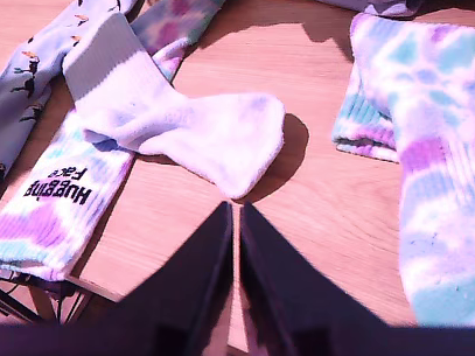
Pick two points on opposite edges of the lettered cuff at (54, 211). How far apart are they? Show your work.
True size ≈ 9.3 cm
Edges: (17, 270), (98, 144)
Apparent size = √((98 − 17)² + (270 − 144)²) = 150 px
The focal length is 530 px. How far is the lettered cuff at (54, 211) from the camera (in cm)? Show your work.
Depth = focal length × true size ÷ apparent size = 530 × 9.3 ÷ 150 = 32.9 cm
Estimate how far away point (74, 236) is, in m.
0.312
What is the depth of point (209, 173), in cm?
31.0
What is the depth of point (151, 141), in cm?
33.4
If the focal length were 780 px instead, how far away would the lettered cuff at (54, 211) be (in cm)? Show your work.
Depth = focal length × true size ÷ apparent size = 780 × 9.3 ÷ 150 = 48.4 cm
